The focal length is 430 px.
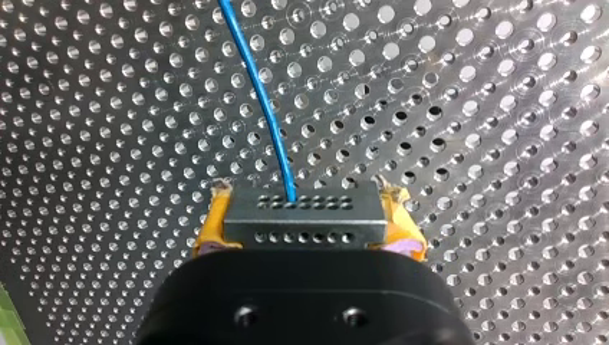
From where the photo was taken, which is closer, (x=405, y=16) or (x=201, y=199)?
(x=405, y=16)

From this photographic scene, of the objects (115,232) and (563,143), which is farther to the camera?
(115,232)

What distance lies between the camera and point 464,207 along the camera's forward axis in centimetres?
30.5

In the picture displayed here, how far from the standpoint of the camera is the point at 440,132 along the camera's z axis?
0.288 m

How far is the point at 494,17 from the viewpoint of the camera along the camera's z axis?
0.829ft

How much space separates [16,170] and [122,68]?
0.517 feet

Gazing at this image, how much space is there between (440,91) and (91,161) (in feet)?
0.904

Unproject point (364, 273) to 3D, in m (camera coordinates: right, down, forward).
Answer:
(0.011, 0.017, 0.083)

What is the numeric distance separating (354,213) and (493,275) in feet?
0.824

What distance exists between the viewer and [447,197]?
0.306 m

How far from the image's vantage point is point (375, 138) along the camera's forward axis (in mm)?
302

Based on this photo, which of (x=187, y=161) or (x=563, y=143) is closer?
(x=563, y=143)

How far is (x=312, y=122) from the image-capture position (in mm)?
310

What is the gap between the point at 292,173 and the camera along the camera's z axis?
13.04 inches

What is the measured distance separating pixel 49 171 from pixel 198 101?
0.165 meters

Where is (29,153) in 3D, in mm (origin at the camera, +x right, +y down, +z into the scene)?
(-235, -27, 369)

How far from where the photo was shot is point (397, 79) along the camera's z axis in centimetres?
28.2

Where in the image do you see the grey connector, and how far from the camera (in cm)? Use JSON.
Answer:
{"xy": [302, 216], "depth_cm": 11.1}
